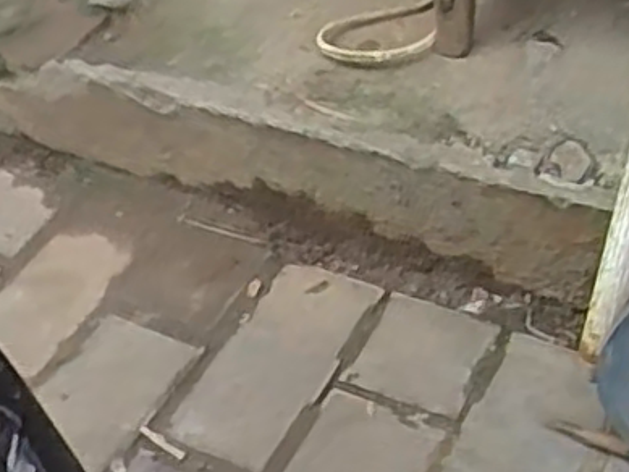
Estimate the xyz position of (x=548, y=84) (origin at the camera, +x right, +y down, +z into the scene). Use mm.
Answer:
(217, -140, 878)

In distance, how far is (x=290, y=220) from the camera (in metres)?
1.015

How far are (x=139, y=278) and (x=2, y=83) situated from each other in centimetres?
29.3

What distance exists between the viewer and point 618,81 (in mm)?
847

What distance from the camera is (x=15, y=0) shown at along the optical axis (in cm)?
117.9

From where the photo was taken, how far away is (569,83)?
0.868 m

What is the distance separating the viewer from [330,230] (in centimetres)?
98.5

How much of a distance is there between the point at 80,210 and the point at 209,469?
396 millimetres

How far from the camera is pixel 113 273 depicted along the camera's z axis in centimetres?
104.0

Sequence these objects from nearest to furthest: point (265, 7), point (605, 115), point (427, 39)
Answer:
point (605, 115) < point (427, 39) < point (265, 7)

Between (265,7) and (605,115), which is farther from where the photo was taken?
(265,7)

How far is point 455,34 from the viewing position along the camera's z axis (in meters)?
0.941

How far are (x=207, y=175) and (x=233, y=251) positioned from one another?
90mm

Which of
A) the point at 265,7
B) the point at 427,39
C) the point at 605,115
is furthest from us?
the point at 265,7

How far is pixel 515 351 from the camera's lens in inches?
34.34

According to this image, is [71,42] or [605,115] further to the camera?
[71,42]

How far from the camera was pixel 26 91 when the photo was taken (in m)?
1.113

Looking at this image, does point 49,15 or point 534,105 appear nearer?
point 534,105

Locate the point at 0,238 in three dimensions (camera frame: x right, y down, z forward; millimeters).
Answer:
(-345, 4, 1093)

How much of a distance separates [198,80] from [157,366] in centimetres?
29.3

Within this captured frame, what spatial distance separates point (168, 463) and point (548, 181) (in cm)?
41.7

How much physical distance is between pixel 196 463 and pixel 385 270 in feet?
0.917

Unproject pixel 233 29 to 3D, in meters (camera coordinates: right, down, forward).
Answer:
(-0.086, -0.222, 1.060)
